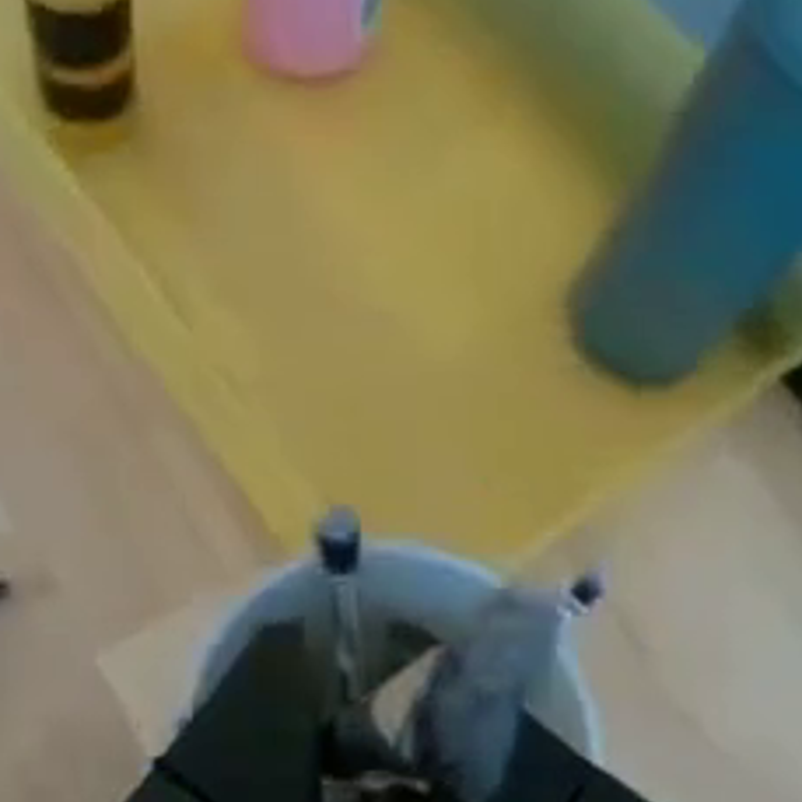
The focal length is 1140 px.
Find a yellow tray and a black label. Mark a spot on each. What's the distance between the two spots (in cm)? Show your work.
Yellow tray: pixel (330, 232), depth ~ 38.6 cm
Black label: pixel (82, 40), depth ~ 34.7 cm
Gap in the image plane ~ 9.4 cm
Depth gap = 38.6 - 34.7 = 3.9 cm
Straight-line distance = sqrt(gap in the image plane**2 + depth gap**2) = sqrt(9.4**2 + 3.9**2) = 10.2 cm
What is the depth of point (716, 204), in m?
0.290
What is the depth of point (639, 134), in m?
0.378
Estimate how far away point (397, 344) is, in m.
0.371
